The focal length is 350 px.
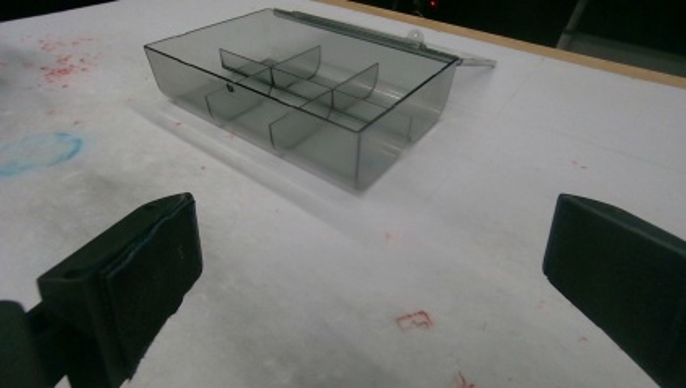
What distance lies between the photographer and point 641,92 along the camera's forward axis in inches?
12.38

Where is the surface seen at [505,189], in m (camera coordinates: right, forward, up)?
(0.097, 0.209, 0.002)

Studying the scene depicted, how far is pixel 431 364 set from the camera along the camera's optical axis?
132mm

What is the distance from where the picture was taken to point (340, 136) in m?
0.173

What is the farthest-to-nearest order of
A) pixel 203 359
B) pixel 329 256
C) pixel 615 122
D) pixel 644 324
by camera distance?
1. pixel 615 122
2. pixel 329 256
3. pixel 203 359
4. pixel 644 324

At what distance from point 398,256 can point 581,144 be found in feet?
0.575

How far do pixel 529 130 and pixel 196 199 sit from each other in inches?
9.22

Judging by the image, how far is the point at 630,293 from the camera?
69mm

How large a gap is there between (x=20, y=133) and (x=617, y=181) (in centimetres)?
39.2

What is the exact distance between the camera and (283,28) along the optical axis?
316 millimetres

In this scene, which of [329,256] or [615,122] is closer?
[329,256]

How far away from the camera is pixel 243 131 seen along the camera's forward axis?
0.235 meters

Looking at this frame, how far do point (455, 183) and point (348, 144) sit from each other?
77mm

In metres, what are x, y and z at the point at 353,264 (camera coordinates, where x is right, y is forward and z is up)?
(0.005, 0.165, -0.033)

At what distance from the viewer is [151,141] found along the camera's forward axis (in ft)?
0.768

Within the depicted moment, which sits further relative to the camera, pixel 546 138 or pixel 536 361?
pixel 546 138

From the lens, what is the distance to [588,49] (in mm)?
1270
